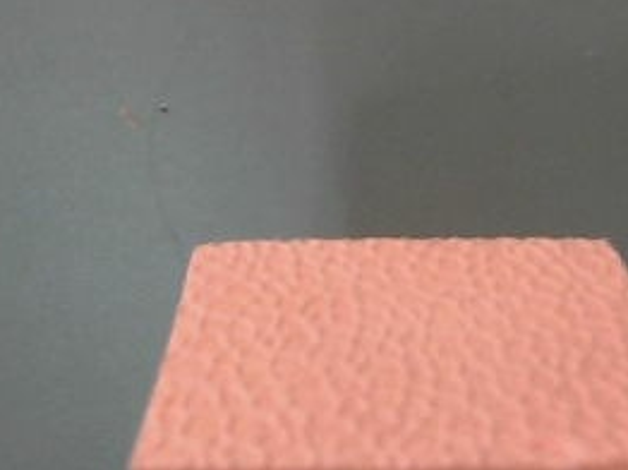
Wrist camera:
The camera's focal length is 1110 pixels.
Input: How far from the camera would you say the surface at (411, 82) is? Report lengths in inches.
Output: It's 8.4 inches away.
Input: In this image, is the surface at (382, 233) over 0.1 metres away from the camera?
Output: Yes.
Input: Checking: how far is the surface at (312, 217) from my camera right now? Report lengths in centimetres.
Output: About 22.0 centimetres.
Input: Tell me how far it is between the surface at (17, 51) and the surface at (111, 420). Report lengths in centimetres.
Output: Roughly 7.8 centimetres.
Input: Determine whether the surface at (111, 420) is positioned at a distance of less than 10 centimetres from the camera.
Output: No.
